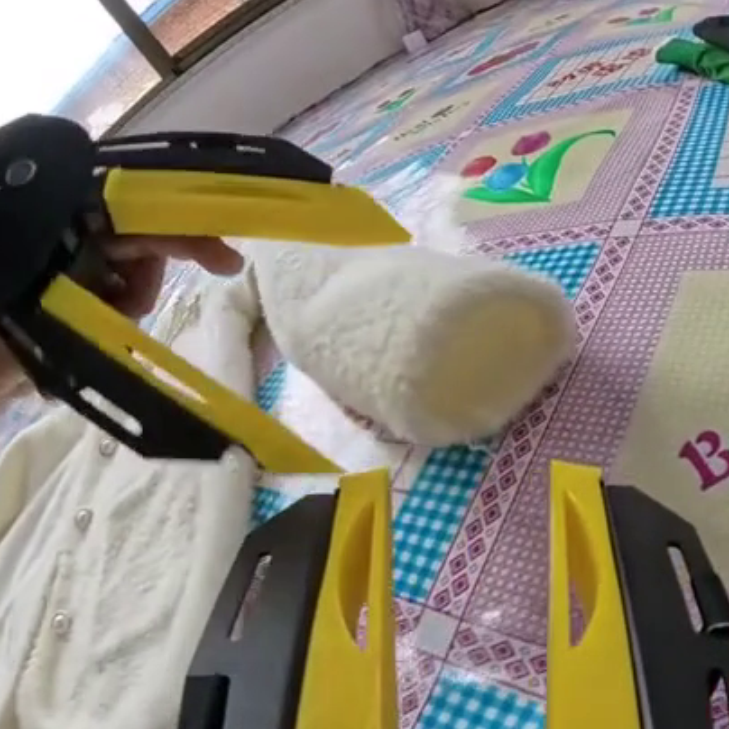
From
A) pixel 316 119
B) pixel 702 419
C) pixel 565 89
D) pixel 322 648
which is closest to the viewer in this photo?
pixel 322 648

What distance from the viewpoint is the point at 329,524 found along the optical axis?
9.7 centimetres

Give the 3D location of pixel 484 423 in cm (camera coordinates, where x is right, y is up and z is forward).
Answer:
(5.6, -2.7, 23.5)

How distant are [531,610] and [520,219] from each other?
12.09 inches

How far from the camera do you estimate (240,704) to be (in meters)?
0.06

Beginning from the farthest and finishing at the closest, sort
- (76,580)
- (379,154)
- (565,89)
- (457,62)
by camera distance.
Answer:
(457,62), (379,154), (565,89), (76,580)

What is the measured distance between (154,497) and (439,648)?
0.939 ft

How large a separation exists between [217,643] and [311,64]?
6.808 ft

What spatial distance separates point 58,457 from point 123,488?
0.33 meters

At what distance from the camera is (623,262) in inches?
11.24

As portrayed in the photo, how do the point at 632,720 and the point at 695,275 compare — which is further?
the point at 695,275

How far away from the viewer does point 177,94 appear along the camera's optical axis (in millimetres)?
1774

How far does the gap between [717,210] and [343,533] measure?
12.42 inches

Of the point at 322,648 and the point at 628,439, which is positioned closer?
the point at 322,648

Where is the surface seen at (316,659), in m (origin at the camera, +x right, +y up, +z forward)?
(-0.009, -0.044, 0.069)

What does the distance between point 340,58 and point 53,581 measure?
6.236 ft

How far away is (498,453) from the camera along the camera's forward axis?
0.24 meters

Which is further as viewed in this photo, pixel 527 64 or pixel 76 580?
pixel 527 64

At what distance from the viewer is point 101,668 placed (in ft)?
1.00

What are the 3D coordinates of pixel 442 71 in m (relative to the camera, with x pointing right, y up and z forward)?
(0.141, 0.659, 1.057)

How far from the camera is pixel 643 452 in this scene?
0.20 m

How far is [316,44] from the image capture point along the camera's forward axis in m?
1.74

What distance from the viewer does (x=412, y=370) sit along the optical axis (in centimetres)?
21.7
